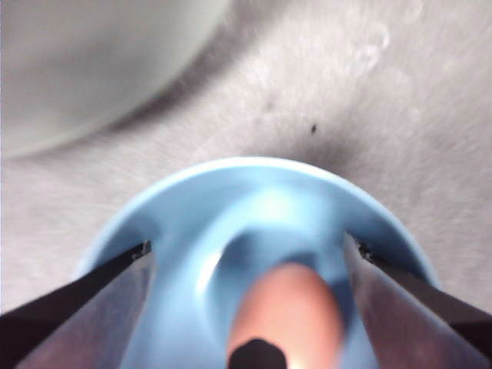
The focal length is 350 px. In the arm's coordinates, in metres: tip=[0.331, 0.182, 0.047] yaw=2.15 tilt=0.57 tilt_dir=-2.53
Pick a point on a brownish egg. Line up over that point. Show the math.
Brownish egg: at (289, 316)
Going straight down, the gripper lands at: (252, 250)
Error right in the image ≈ 0.013 m
Error up in the image ≈ -0.022 m
Image right, in the arm's axes = (cos(yaw), sin(yaw)) = (cos(2.15), sin(2.15)) = (-0.547, 0.837)
Image up, in the arm's axes = (-sin(yaw), cos(yaw)) = (-0.837, -0.547)
Move = error right · image right + error up · image up = 0.013 · (-0.547, 0.837) + (-0.022) · (-0.837, -0.547) = (0.011, 0.023) m
Goal = tip + move = (0.331, 0.182) + (0.011, 0.023) = (0.342, 0.205) m
Distance to move = √(0.011² + 0.023²) = 0.025 m
Lined up before the move (within 0.02 m)? 0.025 ≥ 0.02, so no
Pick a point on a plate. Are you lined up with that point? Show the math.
Plate: at (177, 231)
Going straight down, the gripper lands at: (252, 250)
Error right in the image ≈ -0.030 m
Error up in the image ≈ 0.007 m
Image right, in the arm's axes = (cos(yaw), sin(yaw)) = (cos(2.15), sin(2.15)) = (-0.547, 0.837)
Image up, in the arm's axes = (-sin(yaw), cos(yaw)) = (-0.837, -0.547)
Move = error right · image right + error up · image up = -0.030 · (-0.547, 0.837) + 0.007 · (-0.837, -0.547) = (0.011, -0.029) m
Goal = tip + move = (0.331, 0.182) + (0.011, -0.029) = (0.342, 0.153) m
Distance to move = √(0.011² + (-0.029)²) = 0.031 m
Lined up (within 0.02 m)? 0.031 ≥ 0.02, so no
